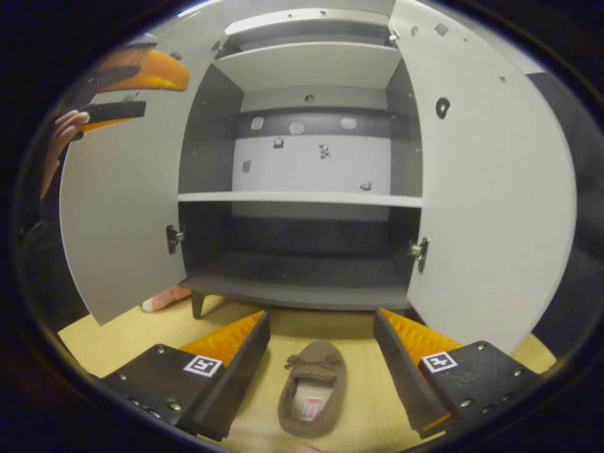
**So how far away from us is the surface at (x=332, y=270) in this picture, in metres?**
0.465 metres

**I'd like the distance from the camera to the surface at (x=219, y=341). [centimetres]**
9.5 centimetres

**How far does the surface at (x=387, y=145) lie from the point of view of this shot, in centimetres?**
52.8 centimetres

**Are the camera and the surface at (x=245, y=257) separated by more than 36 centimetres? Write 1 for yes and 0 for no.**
1

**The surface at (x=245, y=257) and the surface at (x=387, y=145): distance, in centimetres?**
56.9 centimetres

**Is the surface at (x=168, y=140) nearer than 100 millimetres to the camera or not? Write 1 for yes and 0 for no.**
0

